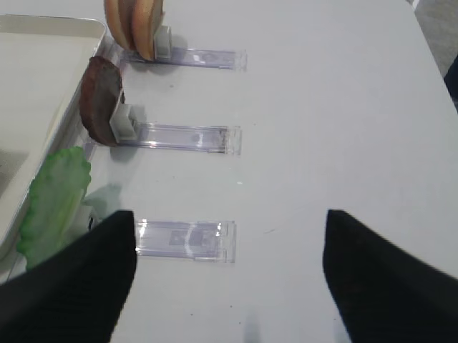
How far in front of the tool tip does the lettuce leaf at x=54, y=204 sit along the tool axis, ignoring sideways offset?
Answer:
Approx. 13.1 centimetres
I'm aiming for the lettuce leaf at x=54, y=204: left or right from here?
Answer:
Left
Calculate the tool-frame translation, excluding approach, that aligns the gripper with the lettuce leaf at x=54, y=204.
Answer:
Left: 13.2 centimetres; down: 6.0 centimetres
